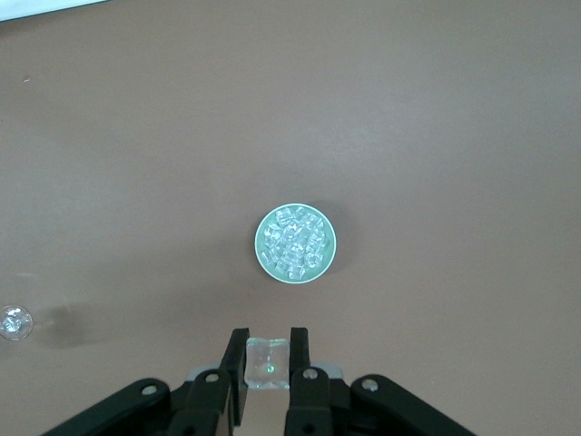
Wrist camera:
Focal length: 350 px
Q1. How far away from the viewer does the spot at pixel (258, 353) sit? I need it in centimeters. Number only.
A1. 14.3

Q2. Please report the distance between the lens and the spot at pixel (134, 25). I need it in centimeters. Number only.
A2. 59.6

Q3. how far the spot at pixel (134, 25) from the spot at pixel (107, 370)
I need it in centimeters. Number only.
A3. 63.3

